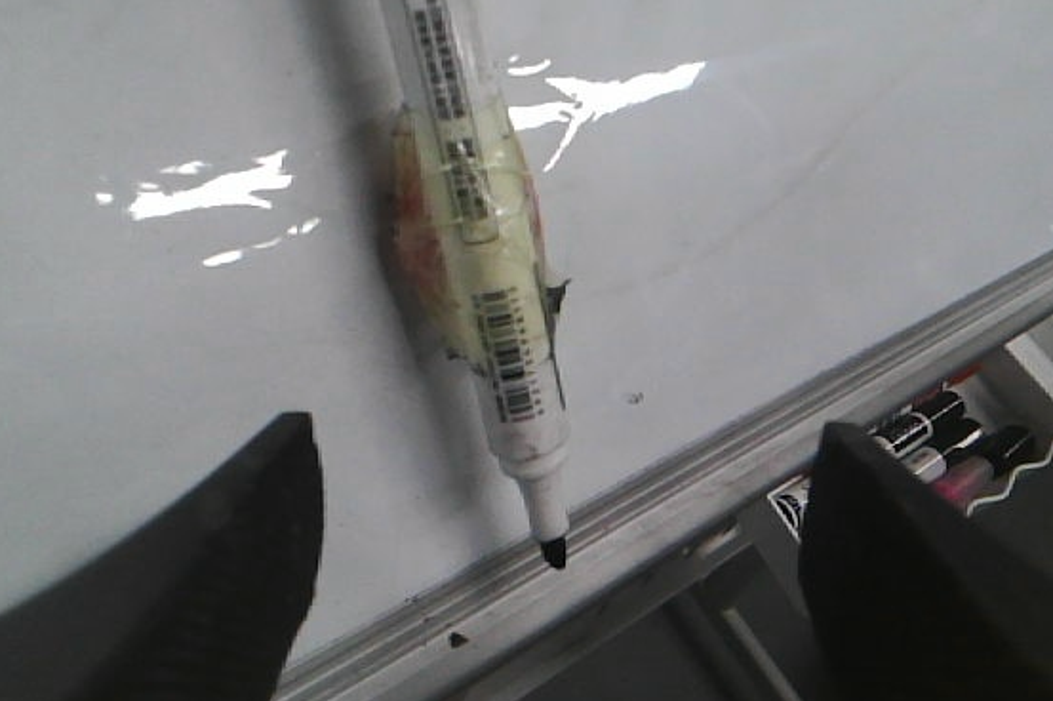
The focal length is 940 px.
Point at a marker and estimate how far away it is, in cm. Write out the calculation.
Location: (471, 250)
Endpoints: (399, 197), (525, 165)
Apparent span = √((525 - 399)² + (197 - 165)²) = 130 px
Real span ≈ 2.2 cm
Distance from the camera = focal length × real span / apparent span = 940 × 2.2 / 130 = 15.9 cm
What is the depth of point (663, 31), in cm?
19.5
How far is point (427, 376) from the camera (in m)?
0.17
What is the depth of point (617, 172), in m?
0.19
